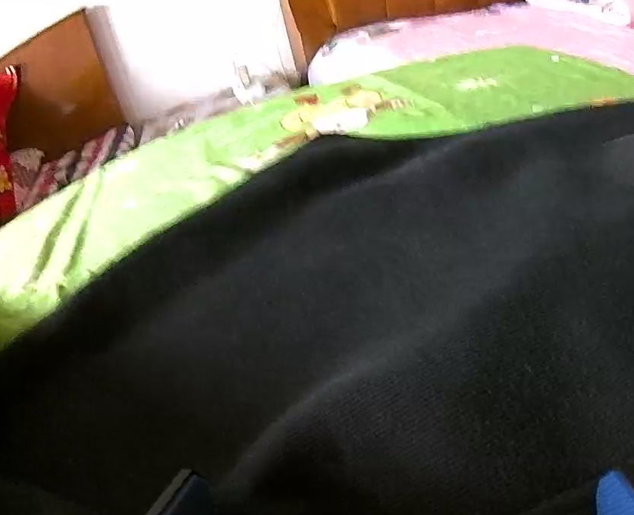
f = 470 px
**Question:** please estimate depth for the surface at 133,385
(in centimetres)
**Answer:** Somewhere near 18.4 cm.

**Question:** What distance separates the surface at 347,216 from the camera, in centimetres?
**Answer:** About 23.1 cm from the camera.

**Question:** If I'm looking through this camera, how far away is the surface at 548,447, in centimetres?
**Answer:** Close to 10.9 cm.

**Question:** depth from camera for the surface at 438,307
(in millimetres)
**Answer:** Approximately 165 mm.

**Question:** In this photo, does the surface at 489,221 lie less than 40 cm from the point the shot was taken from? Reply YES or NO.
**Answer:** YES

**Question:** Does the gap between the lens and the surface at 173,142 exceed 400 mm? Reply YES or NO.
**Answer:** YES

